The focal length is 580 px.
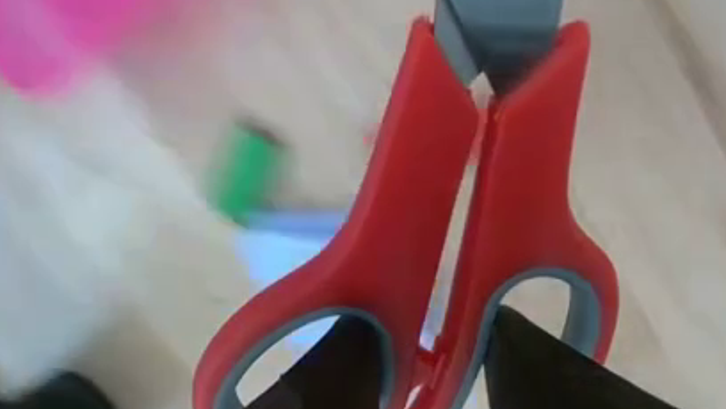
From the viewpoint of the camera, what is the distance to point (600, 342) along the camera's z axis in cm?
10.1

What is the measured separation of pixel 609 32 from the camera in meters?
0.174

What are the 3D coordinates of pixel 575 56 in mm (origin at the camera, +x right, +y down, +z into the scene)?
(30, -21, 82)

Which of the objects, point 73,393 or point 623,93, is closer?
point 623,93

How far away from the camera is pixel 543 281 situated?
212 mm

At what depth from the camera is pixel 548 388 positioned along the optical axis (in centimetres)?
7.3

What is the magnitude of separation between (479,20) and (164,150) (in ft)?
0.686

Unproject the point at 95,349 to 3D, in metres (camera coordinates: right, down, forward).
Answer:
(-0.159, 0.087, 0.343)

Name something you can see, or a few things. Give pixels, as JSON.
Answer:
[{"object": "red-handled scissors", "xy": [458, 248]}]

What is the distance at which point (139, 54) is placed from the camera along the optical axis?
0.810ft

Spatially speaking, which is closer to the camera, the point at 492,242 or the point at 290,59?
the point at 492,242

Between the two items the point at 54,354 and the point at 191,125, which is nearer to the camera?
the point at 191,125

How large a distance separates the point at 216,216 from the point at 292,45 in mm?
89

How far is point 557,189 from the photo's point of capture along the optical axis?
0.089 m

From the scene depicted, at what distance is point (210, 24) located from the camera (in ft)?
0.747

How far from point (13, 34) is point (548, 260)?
238mm

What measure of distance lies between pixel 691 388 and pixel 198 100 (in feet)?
0.733

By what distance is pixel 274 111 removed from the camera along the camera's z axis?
23.1 cm
